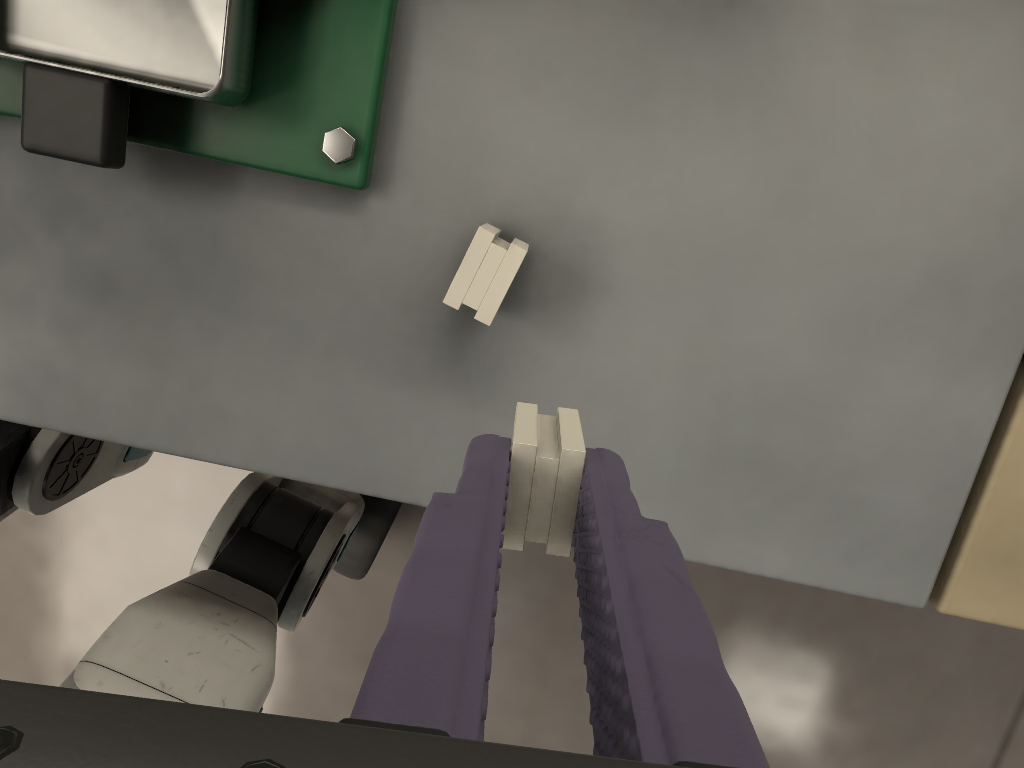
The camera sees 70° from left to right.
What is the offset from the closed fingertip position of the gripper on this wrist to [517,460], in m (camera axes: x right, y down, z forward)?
(-0.007, -0.008, -0.016)

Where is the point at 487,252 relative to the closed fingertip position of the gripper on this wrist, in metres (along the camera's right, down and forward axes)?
(-0.017, -0.074, 0.052)

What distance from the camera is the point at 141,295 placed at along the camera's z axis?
0.308 m

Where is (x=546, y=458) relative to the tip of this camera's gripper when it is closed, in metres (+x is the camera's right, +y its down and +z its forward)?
(0.001, -0.008, -0.016)

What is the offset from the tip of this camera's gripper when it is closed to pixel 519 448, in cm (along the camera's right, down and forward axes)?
(-0.6, -1.1, -1.7)

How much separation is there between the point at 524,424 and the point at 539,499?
23 millimetres

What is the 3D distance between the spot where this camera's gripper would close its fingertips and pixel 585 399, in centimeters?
11.0

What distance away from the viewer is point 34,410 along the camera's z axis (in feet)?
1.058

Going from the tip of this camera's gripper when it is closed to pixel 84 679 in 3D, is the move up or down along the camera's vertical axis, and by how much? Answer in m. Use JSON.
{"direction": "down", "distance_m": 0.166}

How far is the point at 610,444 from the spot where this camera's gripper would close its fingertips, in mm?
116

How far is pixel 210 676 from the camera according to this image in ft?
1.684

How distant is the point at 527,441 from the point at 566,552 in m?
0.032

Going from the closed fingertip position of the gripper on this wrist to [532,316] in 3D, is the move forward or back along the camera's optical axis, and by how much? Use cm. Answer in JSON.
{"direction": "forward", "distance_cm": 9.8}

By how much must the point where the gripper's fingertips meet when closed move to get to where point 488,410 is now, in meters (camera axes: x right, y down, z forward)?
(-0.018, -0.016, 0.109)

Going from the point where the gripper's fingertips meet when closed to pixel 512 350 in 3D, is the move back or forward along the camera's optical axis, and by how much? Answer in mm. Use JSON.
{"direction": "forward", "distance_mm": 102}

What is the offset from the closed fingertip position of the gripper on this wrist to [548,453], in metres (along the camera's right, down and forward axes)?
(0.001, -0.009, -0.013)

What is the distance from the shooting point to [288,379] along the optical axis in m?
0.315

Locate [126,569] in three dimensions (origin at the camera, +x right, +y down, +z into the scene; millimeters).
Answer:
(-637, 306, 1216)

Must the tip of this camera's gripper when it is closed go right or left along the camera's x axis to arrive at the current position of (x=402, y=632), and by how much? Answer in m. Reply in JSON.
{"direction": "left", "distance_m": 0.024}
